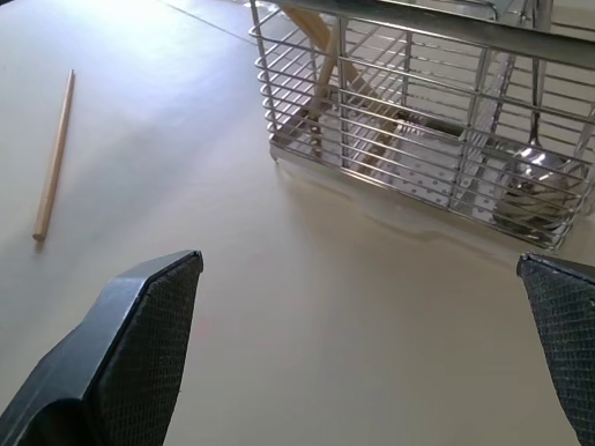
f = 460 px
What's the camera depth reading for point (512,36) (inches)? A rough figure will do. Looks like 7 inches.
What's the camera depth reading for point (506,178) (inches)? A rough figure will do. Looks like 11 inches.
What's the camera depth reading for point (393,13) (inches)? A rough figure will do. Looks like 8 inches.
